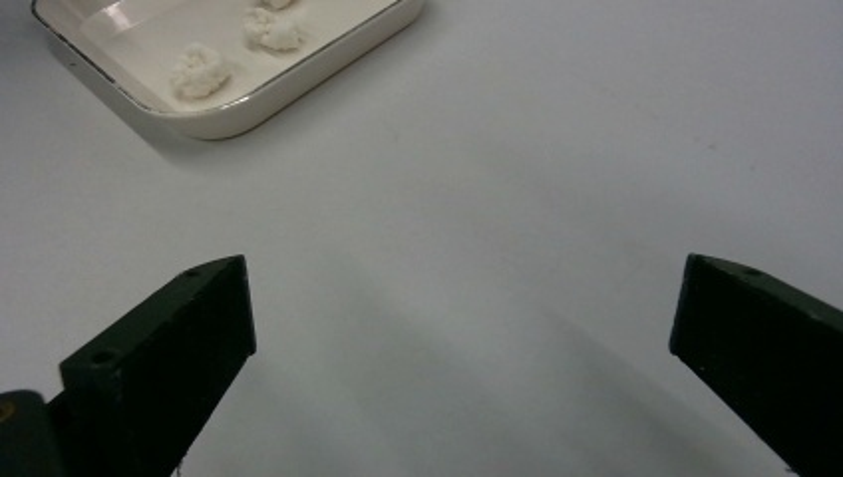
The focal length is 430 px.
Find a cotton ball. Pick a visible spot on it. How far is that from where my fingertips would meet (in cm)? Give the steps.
Where the fingertips would meet: pixel (454, 271), depth ≈ 11.2 cm
Cotton ball: pixel (199, 74), depth ≈ 17.2 cm
Forward = object depth − fingertip depth = 17.2 − 11.2 = 6.0 cm
Right of the fingertips ≈ -9.7 cm
Down from the fingertips ≈ -7.5 cm
Straight-line distance = √(forward² + right² + down²) = √(6.0² + (-9.7)² + (-7.5)²) = 13.7 cm
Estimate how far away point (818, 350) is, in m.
0.060
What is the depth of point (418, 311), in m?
0.127
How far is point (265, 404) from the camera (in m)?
0.113
